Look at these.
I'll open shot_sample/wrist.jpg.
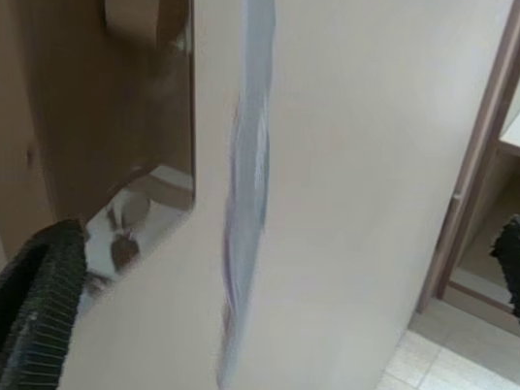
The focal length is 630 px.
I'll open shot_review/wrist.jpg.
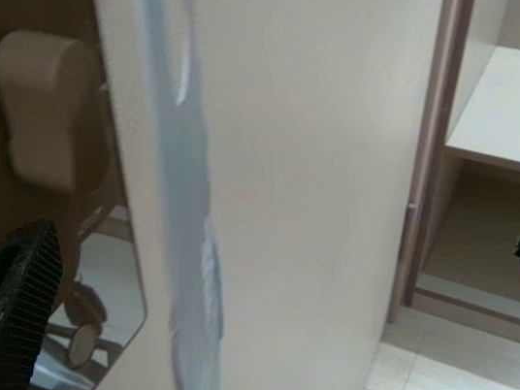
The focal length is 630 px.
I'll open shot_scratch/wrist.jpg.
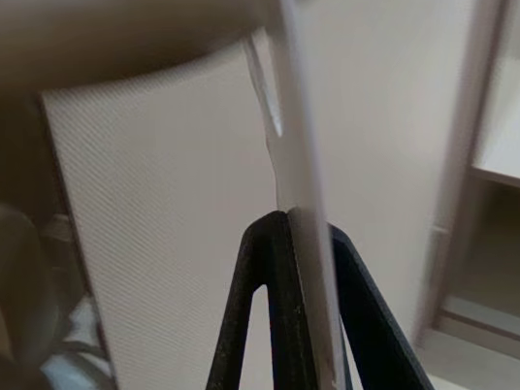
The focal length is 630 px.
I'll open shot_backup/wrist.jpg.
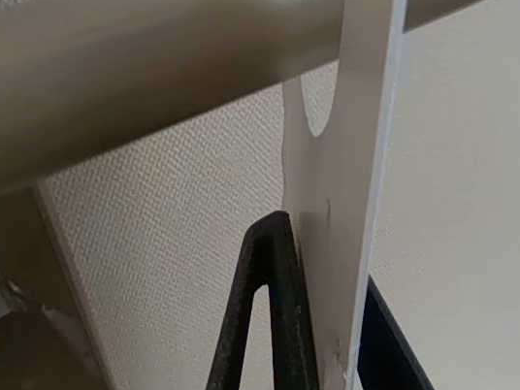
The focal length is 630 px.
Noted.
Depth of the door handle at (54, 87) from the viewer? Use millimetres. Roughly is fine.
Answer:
94mm.
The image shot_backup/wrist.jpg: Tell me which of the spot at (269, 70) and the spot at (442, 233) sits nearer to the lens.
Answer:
The spot at (269, 70).
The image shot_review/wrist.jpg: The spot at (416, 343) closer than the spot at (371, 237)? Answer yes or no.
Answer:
No.
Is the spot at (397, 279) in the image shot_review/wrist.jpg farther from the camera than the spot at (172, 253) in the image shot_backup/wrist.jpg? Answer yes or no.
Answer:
Yes.
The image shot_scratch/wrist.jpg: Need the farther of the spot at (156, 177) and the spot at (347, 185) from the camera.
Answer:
The spot at (347, 185).
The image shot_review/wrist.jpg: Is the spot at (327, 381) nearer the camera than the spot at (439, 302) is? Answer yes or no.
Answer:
Yes.
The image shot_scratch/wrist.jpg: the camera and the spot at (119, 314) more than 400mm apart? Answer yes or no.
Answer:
No.
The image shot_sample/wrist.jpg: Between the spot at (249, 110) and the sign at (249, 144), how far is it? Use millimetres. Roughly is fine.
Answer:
22mm.
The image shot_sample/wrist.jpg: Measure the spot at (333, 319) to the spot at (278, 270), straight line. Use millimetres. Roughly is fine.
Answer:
219mm.
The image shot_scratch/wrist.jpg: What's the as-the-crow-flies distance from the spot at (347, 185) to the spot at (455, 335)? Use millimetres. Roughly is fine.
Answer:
819mm.
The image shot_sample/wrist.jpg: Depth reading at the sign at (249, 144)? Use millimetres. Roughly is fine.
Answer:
335mm.
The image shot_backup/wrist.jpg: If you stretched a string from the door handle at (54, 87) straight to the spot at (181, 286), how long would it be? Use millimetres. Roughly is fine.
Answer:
145mm.
